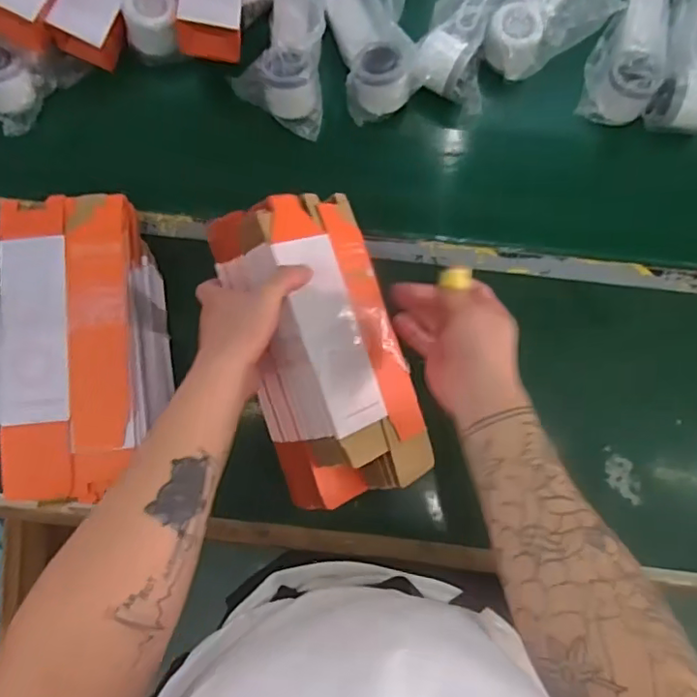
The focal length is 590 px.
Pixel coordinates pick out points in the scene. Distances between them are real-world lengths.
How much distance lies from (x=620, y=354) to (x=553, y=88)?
0.32 meters

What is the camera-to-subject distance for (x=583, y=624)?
0.34m

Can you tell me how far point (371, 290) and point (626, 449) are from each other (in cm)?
32.6

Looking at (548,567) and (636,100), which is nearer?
(548,567)

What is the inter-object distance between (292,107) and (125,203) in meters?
0.21

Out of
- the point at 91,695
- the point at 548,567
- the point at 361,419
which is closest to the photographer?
the point at 91,695

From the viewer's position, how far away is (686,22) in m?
0.66

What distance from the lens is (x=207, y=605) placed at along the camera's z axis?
0.61 meters

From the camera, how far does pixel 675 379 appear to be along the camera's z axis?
629 millimetres

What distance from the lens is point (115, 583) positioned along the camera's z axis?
1.146ft

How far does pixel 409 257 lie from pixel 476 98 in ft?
0.67

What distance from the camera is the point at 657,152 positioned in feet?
2.33

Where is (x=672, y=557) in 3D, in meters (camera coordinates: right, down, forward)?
(0.345, 0.223, 0.610)

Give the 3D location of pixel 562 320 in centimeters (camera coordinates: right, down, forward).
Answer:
(23.7, -3.0, 64.0)

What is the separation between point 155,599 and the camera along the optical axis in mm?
358

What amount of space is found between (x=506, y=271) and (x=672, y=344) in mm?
197

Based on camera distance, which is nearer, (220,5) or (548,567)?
(548,567)

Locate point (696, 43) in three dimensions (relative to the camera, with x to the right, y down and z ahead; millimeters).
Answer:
(393, -344, 652)

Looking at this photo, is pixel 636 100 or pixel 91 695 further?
pixel 636 100

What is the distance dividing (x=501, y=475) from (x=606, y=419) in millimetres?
276

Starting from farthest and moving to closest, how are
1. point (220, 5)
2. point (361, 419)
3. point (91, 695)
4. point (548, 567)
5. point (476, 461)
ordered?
point (220, 5), point (361, 419), point (476, 461), point (548, 567), point (91, 695)

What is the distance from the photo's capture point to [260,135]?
776 millimetres

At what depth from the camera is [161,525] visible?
1.236 ft
